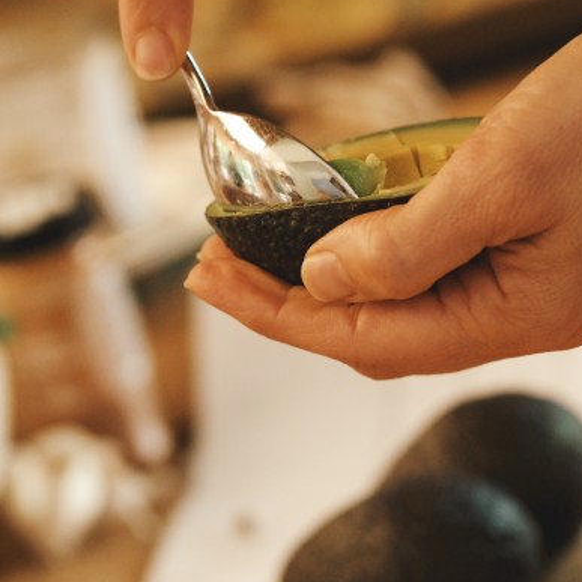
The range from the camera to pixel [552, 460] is 83.2 centimetres.
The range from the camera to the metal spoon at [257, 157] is 66.2 centimetres.
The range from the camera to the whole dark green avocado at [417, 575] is 76.7 centimetres.
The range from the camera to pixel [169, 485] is 102.5 centimetres.
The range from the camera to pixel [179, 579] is 92.5 centimetres.
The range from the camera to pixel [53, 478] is 97.5 centimetres.
